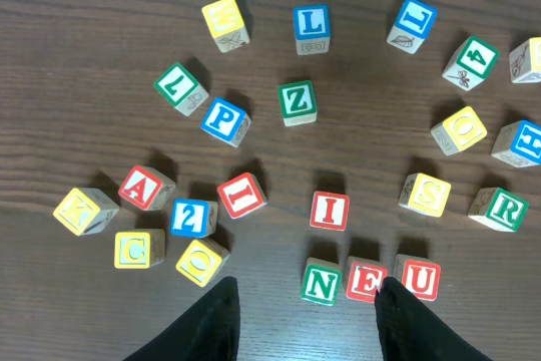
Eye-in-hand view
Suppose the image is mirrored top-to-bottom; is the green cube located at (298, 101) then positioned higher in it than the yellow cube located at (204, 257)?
No.
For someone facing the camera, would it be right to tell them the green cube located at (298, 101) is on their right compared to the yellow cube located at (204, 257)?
No.
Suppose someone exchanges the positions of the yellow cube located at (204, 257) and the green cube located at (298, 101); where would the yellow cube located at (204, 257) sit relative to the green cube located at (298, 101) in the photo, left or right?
Right.
